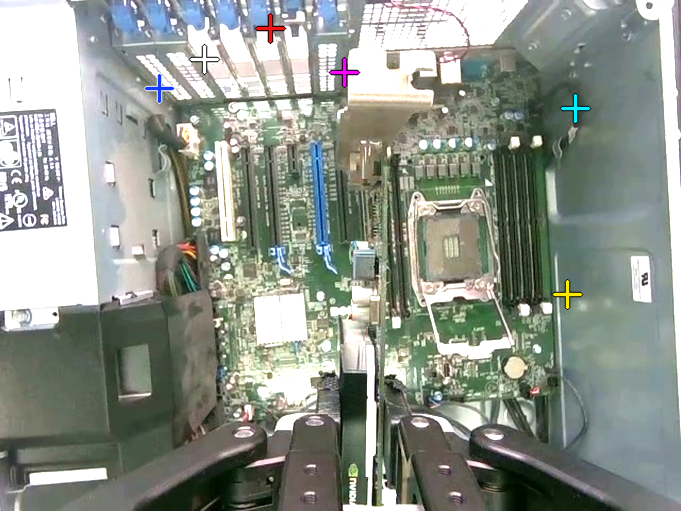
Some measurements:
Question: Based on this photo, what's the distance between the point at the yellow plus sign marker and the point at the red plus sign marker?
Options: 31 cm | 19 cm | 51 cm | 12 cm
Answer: 31 cm

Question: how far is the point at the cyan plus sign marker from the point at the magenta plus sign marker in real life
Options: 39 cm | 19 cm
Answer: 19 cm

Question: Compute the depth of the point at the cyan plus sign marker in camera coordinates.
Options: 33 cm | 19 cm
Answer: 33 cm

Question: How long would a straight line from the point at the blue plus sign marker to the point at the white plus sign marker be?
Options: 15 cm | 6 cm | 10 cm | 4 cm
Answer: 6 cm

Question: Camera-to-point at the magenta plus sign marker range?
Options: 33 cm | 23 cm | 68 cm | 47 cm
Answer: 33 cm

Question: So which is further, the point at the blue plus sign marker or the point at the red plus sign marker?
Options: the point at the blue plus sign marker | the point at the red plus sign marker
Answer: the point at the blue plus sign marker

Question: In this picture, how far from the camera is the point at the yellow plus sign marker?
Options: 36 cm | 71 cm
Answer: 36 cm

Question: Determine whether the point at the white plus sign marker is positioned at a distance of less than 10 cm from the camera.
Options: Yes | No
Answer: No

